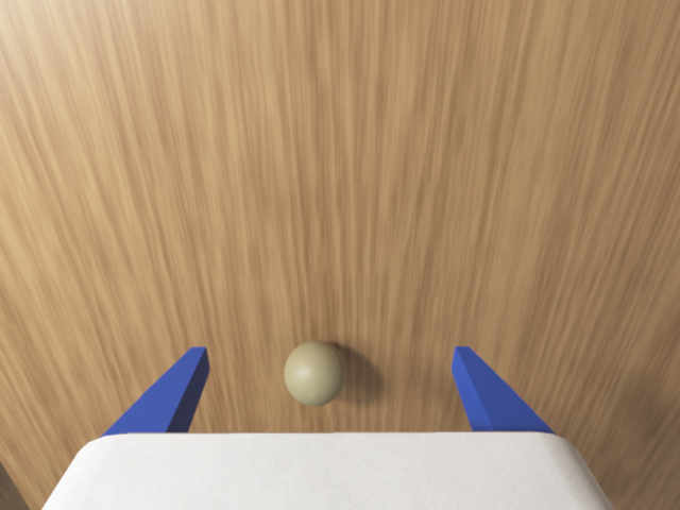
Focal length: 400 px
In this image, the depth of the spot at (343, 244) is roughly two hundred seventy-two millimetres.
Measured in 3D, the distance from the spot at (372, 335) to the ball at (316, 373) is fifty-nine millimetres.
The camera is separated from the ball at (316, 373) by two hundred seventy-two millimetres.
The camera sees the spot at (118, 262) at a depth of two hundred seventy-six millimetres.
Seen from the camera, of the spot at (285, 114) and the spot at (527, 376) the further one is the spot at (527, 376).
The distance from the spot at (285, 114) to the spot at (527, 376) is two hundred eighty-one millimetres.
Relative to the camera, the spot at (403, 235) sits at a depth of two hundred seventy millimetres.
